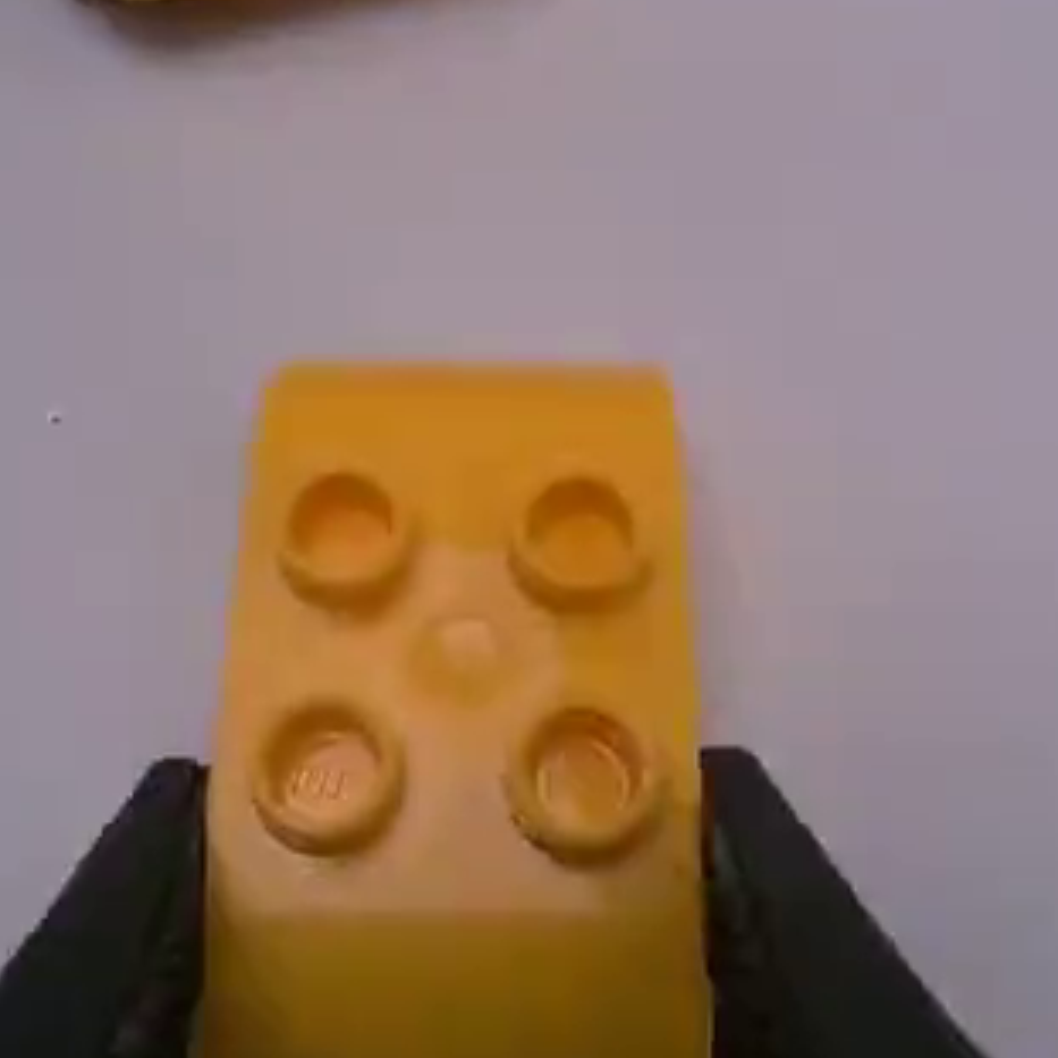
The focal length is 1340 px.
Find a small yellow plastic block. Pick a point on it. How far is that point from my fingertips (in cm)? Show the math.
Where the fingertips would meet: at (469, 838), depth ~ 9.5 cm
Small yellow plastic block: at (450, 801), depth ~ 8.7 cm
Ahead = object depth - fingertip depth = 8.7 - 9.5 = -0.8 cm
Right of the fingertips ~ -0.1 cm
Down from the fingertips ~ -0.5 cm
Straight-line distance = sqrt(ahead**2 + right**2 + down**2) = sqrt((-0.8)**2 + (-0.1)**2 + (-0.5)**2) = 0.9 cm
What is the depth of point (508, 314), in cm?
13.0
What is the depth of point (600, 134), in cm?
14.2
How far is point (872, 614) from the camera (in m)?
0.11
